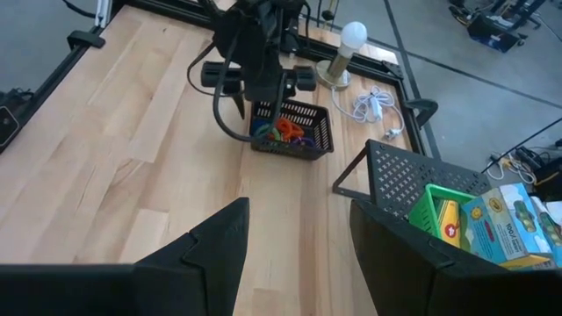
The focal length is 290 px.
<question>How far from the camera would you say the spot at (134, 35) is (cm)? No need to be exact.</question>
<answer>It's about 61 cm away.</answer>
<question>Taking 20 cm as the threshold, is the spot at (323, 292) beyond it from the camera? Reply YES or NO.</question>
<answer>YES</answer>
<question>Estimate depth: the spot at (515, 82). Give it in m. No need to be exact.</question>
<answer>Estimated at 3.16 m.</answer>
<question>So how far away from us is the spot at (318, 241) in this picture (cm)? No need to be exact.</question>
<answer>Its depth is about 46 cm.</answer>
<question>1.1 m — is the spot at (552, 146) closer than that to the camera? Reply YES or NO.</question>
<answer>NO</answer>
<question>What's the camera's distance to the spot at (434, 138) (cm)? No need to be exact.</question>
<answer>I'd say 216 cm.</answer>
